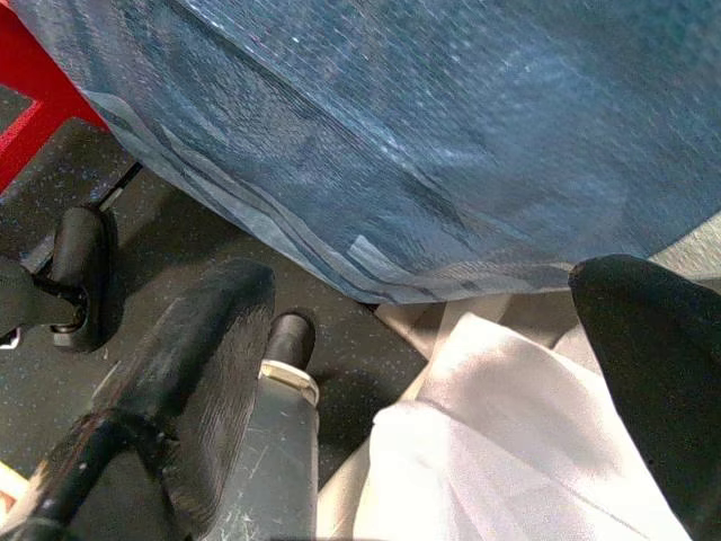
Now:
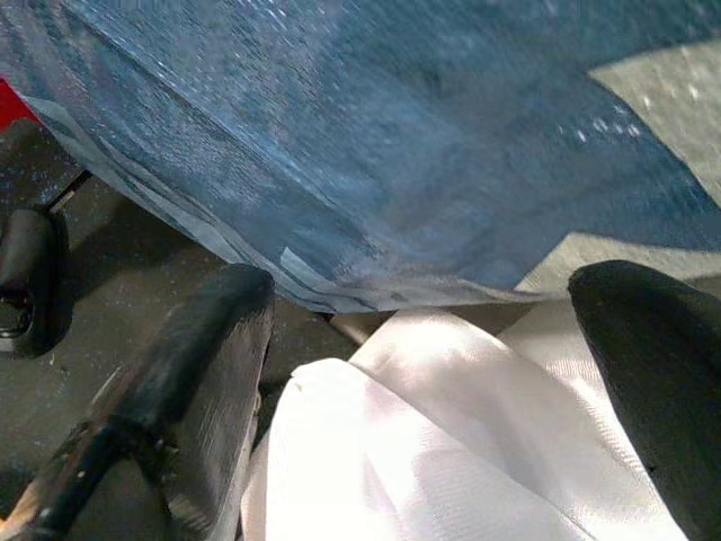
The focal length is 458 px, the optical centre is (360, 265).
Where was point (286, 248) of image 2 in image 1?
[360, 236]
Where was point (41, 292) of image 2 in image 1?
[93, 288]
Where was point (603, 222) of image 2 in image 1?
out of view
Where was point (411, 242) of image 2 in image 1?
[517, 223]
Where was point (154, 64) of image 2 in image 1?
[245, 38]
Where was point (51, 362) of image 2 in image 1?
[105, 356]
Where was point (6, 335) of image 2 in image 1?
[63, 330]
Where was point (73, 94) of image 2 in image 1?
[141, 82]
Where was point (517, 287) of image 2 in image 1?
hidden
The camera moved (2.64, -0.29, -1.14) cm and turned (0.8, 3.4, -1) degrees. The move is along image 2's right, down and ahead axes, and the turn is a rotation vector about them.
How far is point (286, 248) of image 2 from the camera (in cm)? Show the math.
Match in image 1: (360, 236)
Lens distortion: small
With the camera's turn undone = (360, 236) rotated by (-0.8, -3.4, 1) degrees = (333, 242)
Disparity in x = 333 - 286 = 47 px
Pixels from centre = 333 - 360 = -27 px
Depth = (focal length * move right - pixels from centre * move ahead) / disparity = (458 * 2.64 - (-27) * (-1.14)) / 47 = (1209.12 - 30.78) / 47 = 1178.34 / 47 = 25.1 cm
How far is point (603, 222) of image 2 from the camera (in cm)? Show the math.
Match in image 1: out of view, so can't triangulate
Depth ~ 12.4 cm
